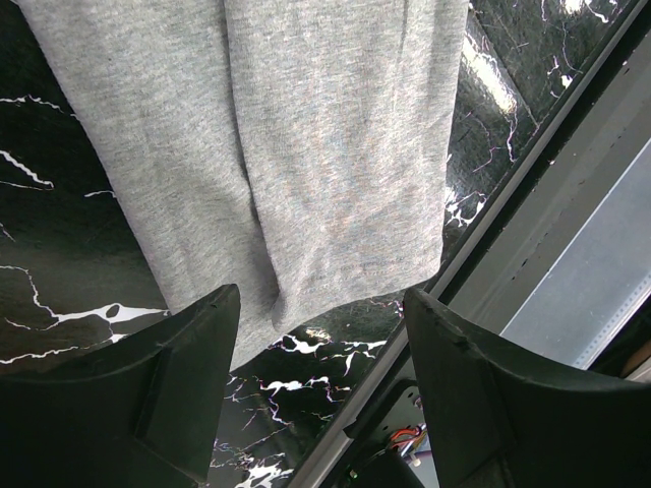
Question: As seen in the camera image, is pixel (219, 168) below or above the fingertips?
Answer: above

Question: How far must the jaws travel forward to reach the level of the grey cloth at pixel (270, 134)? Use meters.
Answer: 0.065

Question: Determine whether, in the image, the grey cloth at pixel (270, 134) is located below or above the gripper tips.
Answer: above

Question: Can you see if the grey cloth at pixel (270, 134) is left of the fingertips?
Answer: yes

